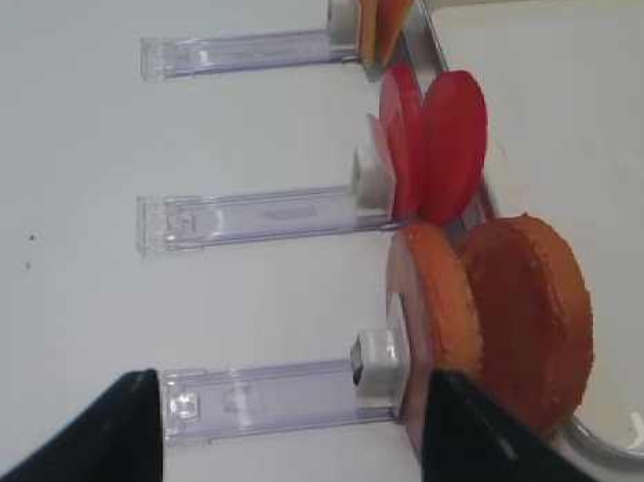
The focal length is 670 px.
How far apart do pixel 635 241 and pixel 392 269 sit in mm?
164

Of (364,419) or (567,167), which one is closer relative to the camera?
(364,419)

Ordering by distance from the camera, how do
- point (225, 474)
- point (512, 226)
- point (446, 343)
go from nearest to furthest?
point (446, 343) < point (512, 226) < point (225, 474)

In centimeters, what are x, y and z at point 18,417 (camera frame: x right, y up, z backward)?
(-14.7, -8.6, -32.3)

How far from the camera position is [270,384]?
1.099 feet

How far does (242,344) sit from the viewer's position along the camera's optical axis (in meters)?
0.348

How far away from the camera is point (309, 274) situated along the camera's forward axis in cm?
37.5

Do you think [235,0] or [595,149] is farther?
[235,0]

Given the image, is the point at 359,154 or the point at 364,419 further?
the point at 359,154

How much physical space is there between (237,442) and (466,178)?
0.555ft

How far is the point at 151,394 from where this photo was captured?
108 millimetres

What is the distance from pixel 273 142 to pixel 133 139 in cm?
9.1

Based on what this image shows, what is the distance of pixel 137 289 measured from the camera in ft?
1.200

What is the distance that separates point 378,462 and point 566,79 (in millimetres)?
295

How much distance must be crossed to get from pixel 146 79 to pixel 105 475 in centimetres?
41.7

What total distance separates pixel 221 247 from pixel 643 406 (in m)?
0.230

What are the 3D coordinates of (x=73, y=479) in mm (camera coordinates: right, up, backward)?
(-29, -28, -79)

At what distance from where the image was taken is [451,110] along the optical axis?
349mm

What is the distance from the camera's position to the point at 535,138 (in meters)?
0.437

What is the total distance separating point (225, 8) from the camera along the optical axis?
0.514 m

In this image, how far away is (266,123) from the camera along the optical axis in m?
0.443

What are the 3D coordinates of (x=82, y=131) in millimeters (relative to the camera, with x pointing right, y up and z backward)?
(-157, 72, -435)

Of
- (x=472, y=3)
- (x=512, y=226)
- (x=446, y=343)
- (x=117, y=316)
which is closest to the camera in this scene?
(x=446, y=343)
